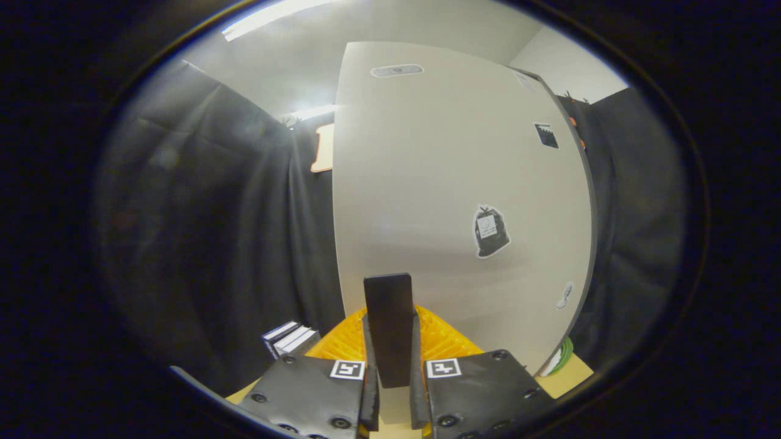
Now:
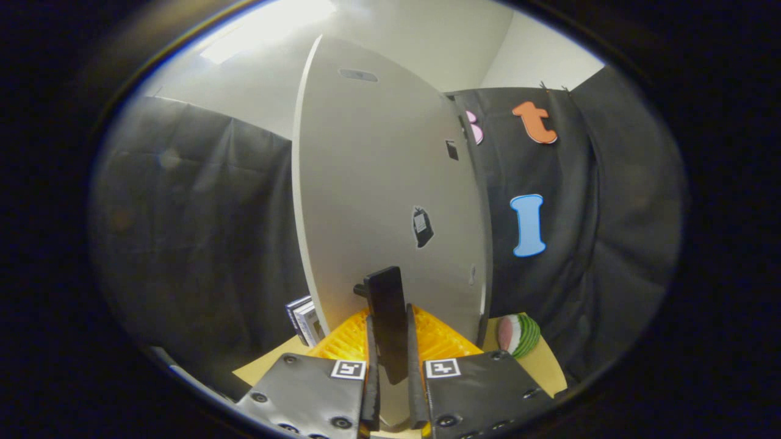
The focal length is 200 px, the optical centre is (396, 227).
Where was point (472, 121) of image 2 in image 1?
hidden
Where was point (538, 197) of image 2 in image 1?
hidden
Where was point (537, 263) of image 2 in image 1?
hidden
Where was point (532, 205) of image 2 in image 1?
hidden
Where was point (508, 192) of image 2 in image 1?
hidden
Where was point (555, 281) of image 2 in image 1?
hidden
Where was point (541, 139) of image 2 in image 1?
hidden
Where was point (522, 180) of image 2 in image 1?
hidden
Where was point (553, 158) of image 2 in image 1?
hidden
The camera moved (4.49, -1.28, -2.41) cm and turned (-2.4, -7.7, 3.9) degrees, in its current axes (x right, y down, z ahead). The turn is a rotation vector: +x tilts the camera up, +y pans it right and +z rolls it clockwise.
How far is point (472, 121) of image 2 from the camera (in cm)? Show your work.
In image 1: hidden, so can't triangulate
Depth ≈ 65.4 cm
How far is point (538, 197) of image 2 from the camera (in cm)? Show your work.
In image 1: hidden, so can't triangulate
Depth ≈ 60.5 cm
